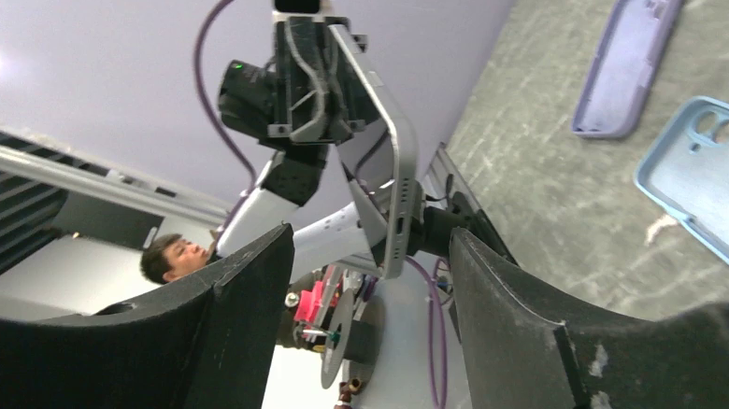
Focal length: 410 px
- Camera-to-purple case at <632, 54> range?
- Approx. 36.8 cm
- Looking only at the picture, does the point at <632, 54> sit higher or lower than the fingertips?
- Higher
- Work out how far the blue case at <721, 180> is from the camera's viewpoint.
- Approx. 25.5 cm
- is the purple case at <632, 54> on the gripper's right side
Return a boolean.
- True
